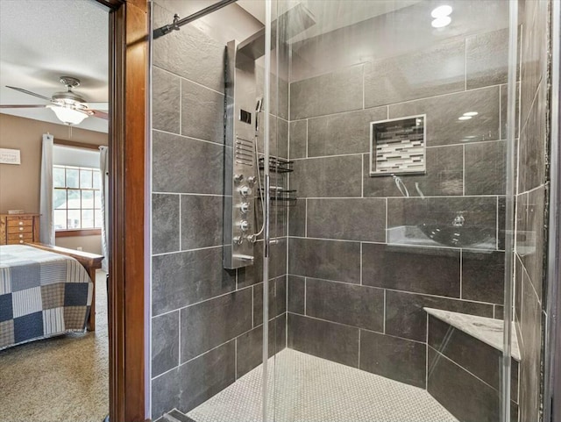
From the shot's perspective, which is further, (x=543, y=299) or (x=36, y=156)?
(x=36, y=156)

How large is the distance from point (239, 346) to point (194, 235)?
86 centimetres

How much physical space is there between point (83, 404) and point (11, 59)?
294 centimetres

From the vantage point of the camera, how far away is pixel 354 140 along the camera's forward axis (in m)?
2.20

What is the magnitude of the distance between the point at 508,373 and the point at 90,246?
6219mm

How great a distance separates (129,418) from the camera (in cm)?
141

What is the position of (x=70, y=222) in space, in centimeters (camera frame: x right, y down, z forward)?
(-377, 20, 541)

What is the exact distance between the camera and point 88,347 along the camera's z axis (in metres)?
2.60

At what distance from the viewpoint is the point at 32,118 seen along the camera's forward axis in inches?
187

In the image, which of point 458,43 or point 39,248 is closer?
point 458,43

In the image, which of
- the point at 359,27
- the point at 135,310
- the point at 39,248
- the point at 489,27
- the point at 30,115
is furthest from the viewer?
the point at 30,115

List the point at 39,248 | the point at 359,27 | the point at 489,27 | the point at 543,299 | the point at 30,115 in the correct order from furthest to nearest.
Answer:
1. the point at 30,115
2. the point at 39,248
3. the point at 359,27
4. the point at 489,27
5. the point at 543,299

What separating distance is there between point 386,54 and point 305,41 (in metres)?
0.59

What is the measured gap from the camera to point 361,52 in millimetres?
2154

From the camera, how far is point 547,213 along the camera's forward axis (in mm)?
619

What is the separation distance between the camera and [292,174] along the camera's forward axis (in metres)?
2.33

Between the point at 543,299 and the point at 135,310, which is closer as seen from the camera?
the point at 543,299

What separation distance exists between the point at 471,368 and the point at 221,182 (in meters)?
1.74

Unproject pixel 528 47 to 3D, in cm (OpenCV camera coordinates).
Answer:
(92, -61, 112)

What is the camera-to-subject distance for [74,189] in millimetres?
5508

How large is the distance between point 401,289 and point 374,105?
1.29 m

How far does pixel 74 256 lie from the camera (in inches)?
121

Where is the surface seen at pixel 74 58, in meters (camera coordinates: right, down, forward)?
(-1.81, -1.34, 2.64)
